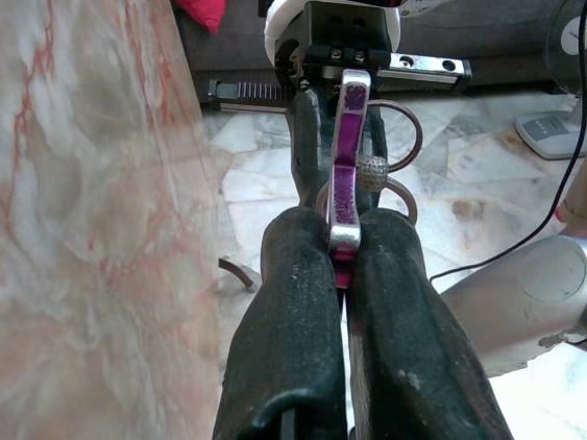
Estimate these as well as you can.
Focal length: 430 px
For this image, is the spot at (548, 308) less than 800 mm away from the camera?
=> yes
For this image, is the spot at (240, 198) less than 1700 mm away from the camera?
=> yes
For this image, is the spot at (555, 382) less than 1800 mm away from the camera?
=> yes
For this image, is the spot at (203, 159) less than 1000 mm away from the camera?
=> yes
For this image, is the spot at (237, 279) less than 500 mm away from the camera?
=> no
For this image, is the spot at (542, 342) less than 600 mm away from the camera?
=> yes
